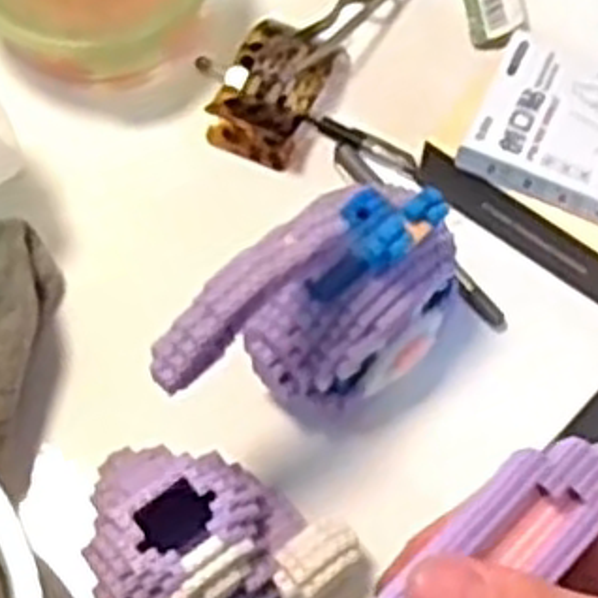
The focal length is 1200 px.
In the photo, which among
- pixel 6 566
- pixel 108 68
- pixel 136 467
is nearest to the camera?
pixel 6 566

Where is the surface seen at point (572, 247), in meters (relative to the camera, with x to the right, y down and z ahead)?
(0.142, -0.027, 0.625)

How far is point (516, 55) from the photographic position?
63.5 cm

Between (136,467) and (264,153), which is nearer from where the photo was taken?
(136,467)

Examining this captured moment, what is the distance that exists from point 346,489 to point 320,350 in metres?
0.101

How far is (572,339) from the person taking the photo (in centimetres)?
64.5

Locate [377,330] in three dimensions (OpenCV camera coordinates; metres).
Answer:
(0.037, 0.015, 0.569)

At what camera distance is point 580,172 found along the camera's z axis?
0.606 m

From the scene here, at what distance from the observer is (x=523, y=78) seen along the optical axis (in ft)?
2.065

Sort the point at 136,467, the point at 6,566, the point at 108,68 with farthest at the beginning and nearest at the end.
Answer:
the point at 108,68 → the point at 136,467 → the point at 6,566

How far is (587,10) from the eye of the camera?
724mm

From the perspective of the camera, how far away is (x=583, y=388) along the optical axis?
2.123ft

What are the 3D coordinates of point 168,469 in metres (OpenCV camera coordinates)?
(-0.061, 0.080, 0.555)

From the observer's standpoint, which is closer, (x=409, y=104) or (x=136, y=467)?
(x=136, y=467)

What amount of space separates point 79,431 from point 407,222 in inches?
13.04

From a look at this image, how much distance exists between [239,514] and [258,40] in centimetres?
28.5

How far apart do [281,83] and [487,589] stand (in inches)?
18.21

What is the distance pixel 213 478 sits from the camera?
54.6 centimetres

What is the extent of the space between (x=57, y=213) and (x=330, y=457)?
0.209 m

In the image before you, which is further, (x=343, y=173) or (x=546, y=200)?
(x=343, y=173)

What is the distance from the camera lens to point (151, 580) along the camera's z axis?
0.527m

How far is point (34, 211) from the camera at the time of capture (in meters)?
0.669

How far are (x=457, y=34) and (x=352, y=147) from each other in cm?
10.4
